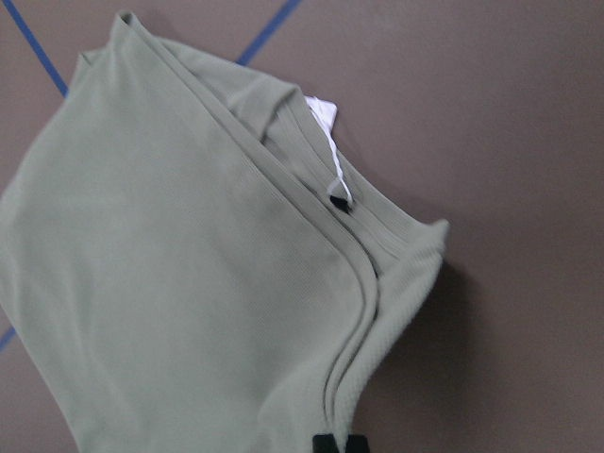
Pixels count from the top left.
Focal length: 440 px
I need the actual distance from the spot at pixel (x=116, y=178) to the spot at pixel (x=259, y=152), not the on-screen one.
Roughly 15.1 cm

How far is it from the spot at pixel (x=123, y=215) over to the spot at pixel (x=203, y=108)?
Roughly 12.4 cm

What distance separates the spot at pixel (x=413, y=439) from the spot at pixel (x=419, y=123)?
Roughly 21.0 cm

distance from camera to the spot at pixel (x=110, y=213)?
Roughly 39.9 cm

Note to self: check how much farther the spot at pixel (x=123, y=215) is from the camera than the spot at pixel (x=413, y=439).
Roughly 10.5 cm

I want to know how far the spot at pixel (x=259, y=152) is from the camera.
Roughly 33.4 cm

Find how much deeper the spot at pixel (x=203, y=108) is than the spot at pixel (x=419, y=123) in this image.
Roughly 6.3 cm

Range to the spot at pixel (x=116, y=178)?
Roughly 39.7 cm

